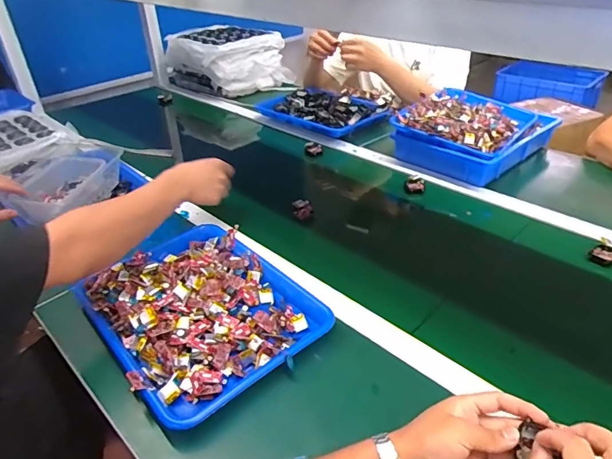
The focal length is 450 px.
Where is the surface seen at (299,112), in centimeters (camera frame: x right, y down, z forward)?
(-1.9, -31.3, 120.7)

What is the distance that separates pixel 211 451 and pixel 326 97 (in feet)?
3.313

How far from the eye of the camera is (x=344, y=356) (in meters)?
0.561

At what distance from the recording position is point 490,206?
930mm

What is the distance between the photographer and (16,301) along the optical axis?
0.517 m

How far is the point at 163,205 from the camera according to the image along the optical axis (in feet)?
2.191

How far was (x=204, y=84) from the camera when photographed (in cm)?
142.5

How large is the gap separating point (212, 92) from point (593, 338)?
1.249 m

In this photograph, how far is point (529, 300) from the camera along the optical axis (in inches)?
48.67

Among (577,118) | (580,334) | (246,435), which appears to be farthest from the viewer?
(577,118)

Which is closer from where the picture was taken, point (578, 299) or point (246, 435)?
point (246, 435)

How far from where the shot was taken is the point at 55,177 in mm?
913

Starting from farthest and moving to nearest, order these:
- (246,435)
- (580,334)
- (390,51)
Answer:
(390,51), (580,334), (246,435)

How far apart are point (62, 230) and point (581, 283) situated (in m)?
1.171

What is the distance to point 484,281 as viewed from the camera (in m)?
1.339

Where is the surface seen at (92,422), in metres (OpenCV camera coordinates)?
(-0.318, 0.286, 0.660)

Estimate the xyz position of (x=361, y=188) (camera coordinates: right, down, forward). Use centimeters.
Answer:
(16.3, -12.1, 133.1)

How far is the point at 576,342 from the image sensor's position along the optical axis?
1125 mm

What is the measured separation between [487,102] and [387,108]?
0.839ft

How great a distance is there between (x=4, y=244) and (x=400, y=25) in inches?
18.75

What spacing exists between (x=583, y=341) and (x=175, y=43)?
1.436 m

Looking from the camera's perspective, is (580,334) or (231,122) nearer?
(580,334)

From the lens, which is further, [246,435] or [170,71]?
[170,71]
